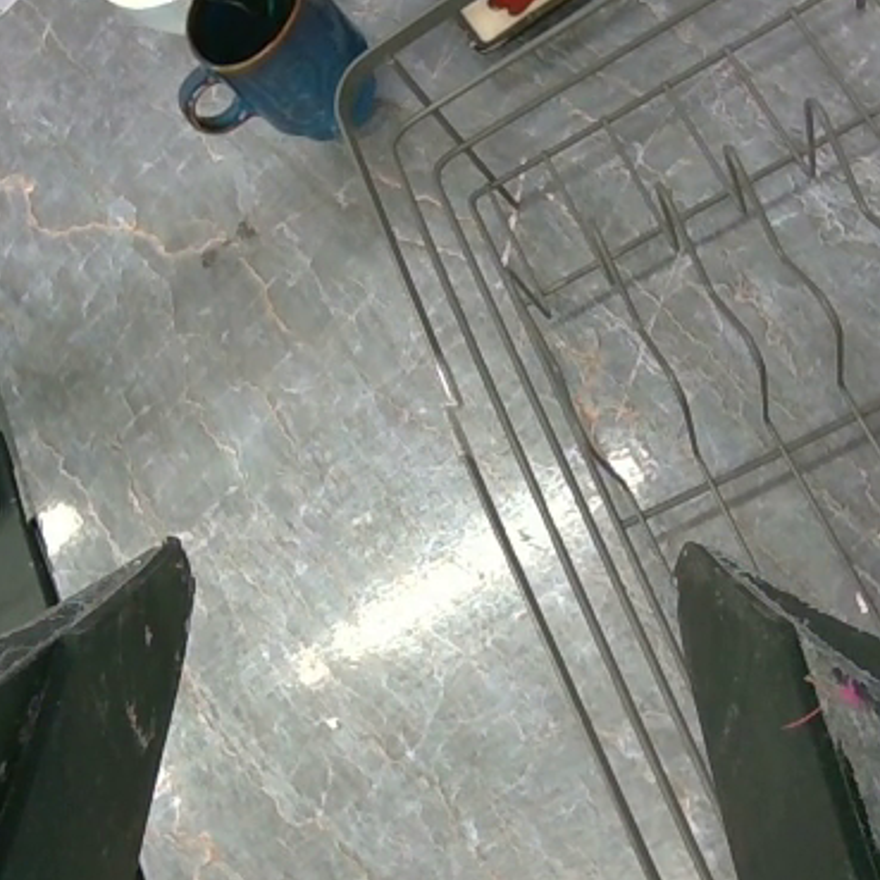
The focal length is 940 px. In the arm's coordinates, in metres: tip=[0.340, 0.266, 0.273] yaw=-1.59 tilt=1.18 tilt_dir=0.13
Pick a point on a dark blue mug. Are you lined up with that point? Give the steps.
Dark blue mug: pixel (282, 77)
Where the gripper would land if lowered vertically: (659, 656)
Error right in the image ≈ -0.137 m
Error up in the image ≈ 0.254 m
Image right, in the arm's axes = (cos(yaw), sin(yaw)) = (cos(-1.59), sin(-1.59)) = (-0.019, -1.000)
Image up, in the arm's axes = (-sin(yaw), cos(yaw)) = (1.000, -0.019)
Move = error right × image right + error up × image up = -0.137 × (-0.019, -1.000) + 0.254 × (1.000, -0.019) = (0.257, 0.132) m
Goal = tip + move = (0.340, 0.266) + (0.257, 0.132) = (0.597, 0.398) m
Length of the move = √(0.257² + 0.132²) = 0.289 m
Lined up (within 0.02 m)? 0.289 ≥ 0.02, so no
